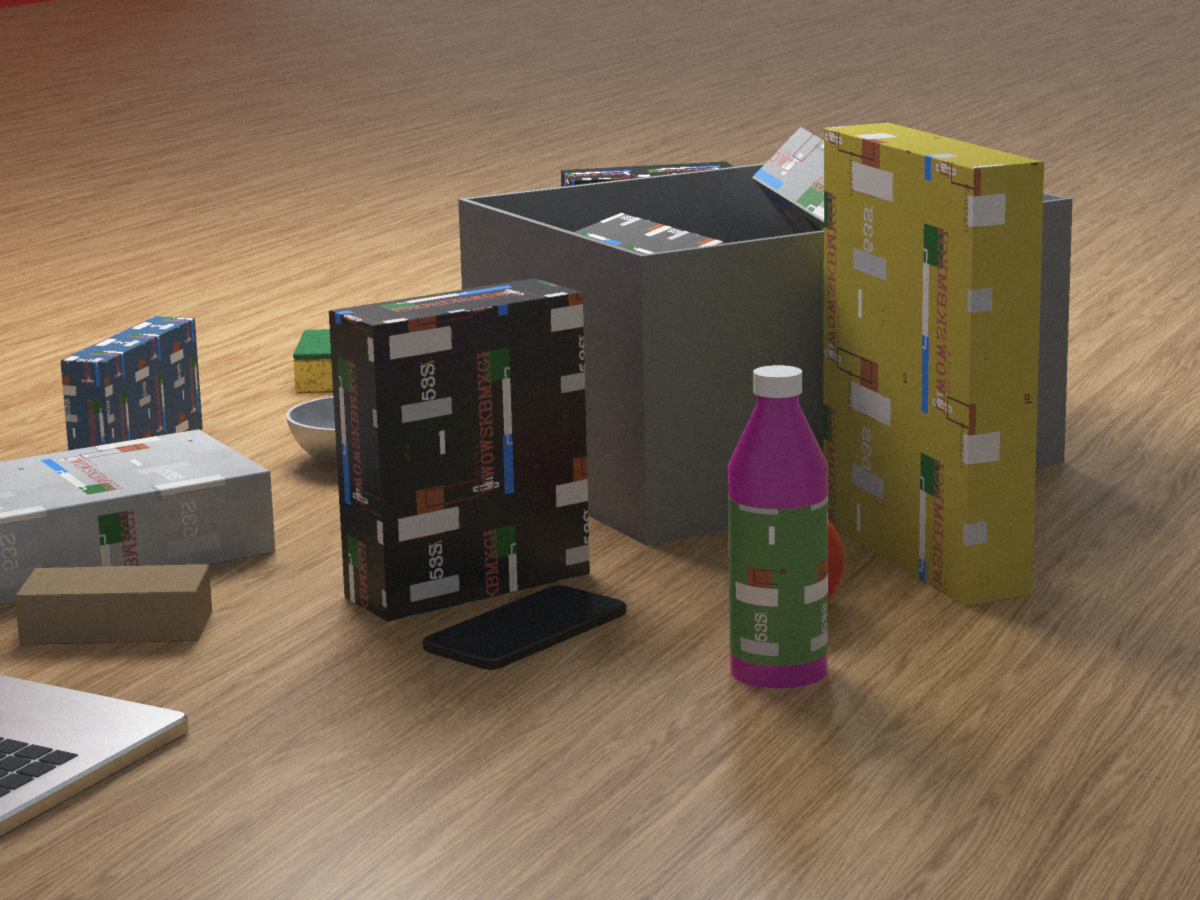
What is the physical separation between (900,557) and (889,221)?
0.794 feet

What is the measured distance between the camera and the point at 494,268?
1.929 metres

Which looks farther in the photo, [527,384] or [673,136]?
[673,136]

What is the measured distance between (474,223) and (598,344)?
0.701 feet

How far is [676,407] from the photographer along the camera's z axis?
5.777ft

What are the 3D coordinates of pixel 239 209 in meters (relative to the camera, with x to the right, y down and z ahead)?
(-0.489, -0.326, 3.224)

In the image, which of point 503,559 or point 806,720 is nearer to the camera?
point 806,720

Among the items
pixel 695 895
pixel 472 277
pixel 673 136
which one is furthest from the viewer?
pixel 673 136

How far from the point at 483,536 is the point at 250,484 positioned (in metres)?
0.208

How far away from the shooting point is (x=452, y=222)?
3092mm

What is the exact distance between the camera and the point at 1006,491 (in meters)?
1.620

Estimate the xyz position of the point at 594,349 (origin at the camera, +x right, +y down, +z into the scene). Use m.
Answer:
(-0.004, -0.076, 1.800)

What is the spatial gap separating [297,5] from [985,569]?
481.8 cm

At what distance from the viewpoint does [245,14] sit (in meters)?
5.959

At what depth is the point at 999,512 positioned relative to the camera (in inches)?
63.85

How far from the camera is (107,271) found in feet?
9.292

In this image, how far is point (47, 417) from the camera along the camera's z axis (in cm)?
218.0

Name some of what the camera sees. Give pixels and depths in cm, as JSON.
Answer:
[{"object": "bottle", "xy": [778, 541], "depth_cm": 146.7}]
